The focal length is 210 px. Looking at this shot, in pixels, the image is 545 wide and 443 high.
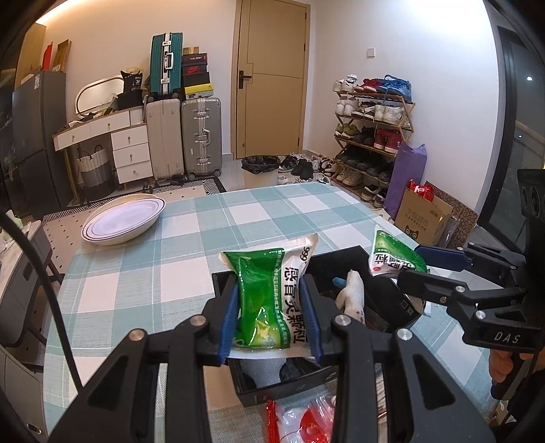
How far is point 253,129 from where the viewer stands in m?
2.257

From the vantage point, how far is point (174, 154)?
1.624 metres

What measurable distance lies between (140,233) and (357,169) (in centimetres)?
163.2

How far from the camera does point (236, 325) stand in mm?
97

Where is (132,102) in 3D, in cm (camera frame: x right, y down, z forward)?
(-118.2, -105.4, 125.1)

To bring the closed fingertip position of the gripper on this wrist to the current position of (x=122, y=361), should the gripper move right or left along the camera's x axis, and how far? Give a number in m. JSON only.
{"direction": "left", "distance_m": 0.053}

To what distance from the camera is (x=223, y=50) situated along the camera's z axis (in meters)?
1.584

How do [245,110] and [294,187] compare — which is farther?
[245,110]

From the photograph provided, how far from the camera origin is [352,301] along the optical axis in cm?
20.1

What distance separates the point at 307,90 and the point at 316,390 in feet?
9.036

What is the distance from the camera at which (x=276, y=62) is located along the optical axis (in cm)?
185.9

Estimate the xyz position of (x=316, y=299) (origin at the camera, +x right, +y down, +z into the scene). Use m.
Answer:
(0.022, 0.036, 0.096)

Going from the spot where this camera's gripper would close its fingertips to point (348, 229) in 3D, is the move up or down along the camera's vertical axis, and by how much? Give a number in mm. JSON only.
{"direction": "up", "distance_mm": 28}

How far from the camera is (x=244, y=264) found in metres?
0.121

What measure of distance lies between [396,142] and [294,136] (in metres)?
1.548

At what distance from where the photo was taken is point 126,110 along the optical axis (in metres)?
1.225

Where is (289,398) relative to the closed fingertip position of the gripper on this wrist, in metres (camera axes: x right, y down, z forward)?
(0.018, 0.131, 0.020)

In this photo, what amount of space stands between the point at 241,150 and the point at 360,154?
1.375 metres

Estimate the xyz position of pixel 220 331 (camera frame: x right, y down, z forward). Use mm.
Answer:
(-20, 42, 75)

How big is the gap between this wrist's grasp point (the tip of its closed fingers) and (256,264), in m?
0.017

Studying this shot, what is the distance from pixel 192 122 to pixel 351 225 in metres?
1.633

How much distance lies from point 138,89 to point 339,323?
2.028 metres

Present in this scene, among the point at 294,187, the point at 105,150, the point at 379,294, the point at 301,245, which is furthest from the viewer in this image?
the point at 105,150

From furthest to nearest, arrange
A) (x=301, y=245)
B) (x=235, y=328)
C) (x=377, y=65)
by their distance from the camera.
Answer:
(x=377, y=65), (x=301, y=245), (x=235, y=328)

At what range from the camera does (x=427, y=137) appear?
108.9 centimetres
